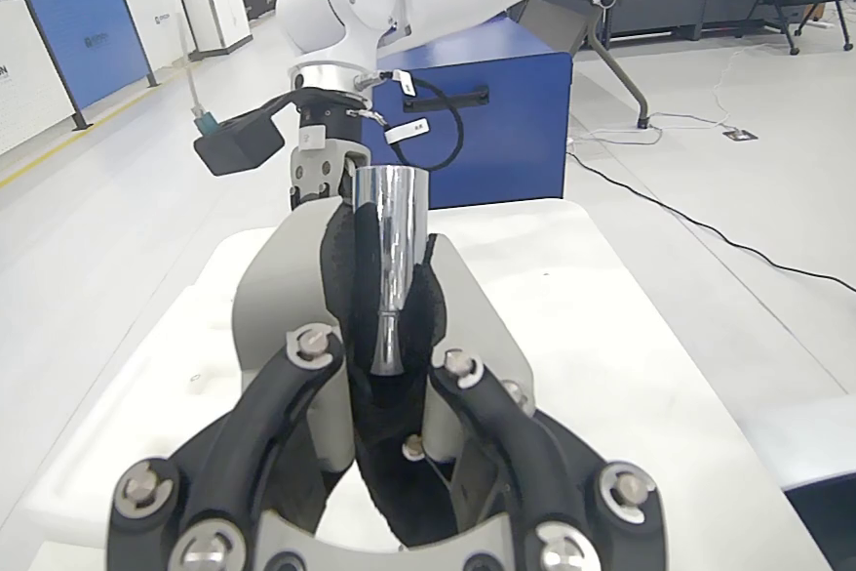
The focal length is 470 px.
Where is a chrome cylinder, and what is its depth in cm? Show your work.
Pixel: (389, 194)
Endpoints: (391, 165), (391, 375)
Apparent size = 375 - 165 = 210 px
Real size ~ 5.6 cm
Distance from the camera = focal length * real size / apparent size = 470 * 5.6 / 210 = 12.5 cm
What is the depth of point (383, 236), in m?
0.13
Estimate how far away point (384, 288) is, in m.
0.12
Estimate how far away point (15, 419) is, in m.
1.31
